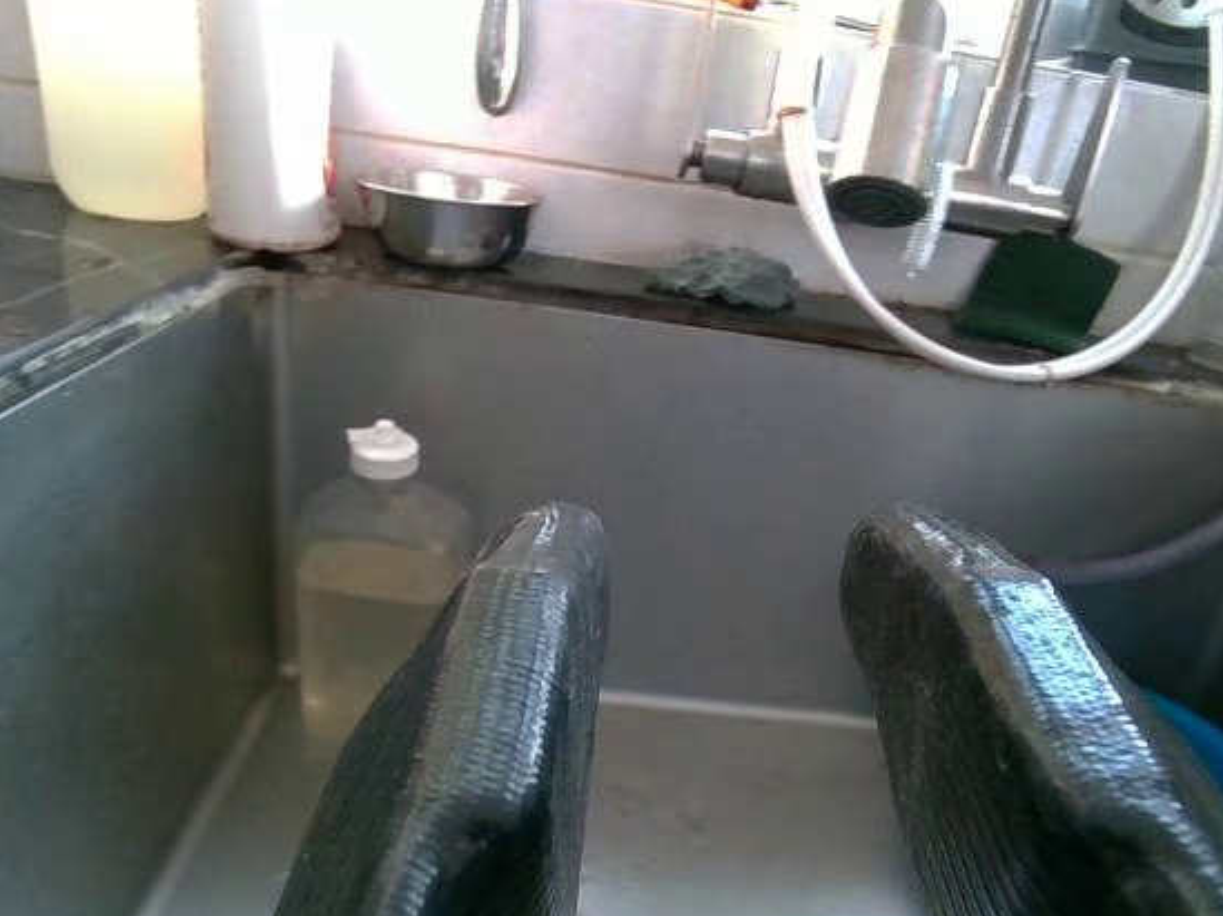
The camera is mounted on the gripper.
- Locate the bottle first; is the white cap seen at <382, 451> on its left or right side in the image?
- right
- For reaching the bottle, does the white cap seen at <382, 451> go up or down in the picture?
- up
- Is the white cap seen at <382, 451> too wide for gripper fingers that max out at 10 mm? (Y/N)
- Y
